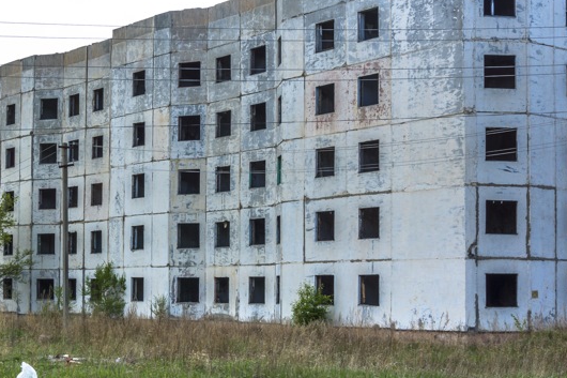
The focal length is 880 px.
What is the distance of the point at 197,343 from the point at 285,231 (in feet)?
62.6

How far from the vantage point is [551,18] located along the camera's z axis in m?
34.7

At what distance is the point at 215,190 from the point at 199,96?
4987mm

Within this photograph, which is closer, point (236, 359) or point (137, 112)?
point (236, 359)

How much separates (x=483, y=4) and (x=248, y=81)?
41.2 ft

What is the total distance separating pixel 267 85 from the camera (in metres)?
41.7

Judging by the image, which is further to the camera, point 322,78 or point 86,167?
point 86,167

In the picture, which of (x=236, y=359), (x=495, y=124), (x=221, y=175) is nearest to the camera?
(x=236, y=359)

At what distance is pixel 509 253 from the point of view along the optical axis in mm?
32982

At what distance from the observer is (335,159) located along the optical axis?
37.0 meters

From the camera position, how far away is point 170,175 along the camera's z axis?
1772 inches

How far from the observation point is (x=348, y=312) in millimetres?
35586

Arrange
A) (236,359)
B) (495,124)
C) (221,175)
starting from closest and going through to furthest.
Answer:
(236,359)
(495,124)
(221,175)

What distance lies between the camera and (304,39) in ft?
127

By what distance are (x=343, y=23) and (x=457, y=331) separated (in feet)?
44.8

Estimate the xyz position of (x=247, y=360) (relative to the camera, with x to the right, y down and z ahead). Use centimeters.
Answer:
(-71, 339, 1723)

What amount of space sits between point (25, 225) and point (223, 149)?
15.6 m

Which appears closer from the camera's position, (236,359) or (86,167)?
(236,359)

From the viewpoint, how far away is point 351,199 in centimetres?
3616

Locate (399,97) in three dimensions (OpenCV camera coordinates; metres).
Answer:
(4.46, -3.50, 34.90)

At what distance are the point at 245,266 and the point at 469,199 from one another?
497 inches

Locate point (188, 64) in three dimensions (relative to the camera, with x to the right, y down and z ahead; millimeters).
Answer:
(-4907, -6408, 45456)

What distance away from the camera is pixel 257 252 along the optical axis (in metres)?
41.0
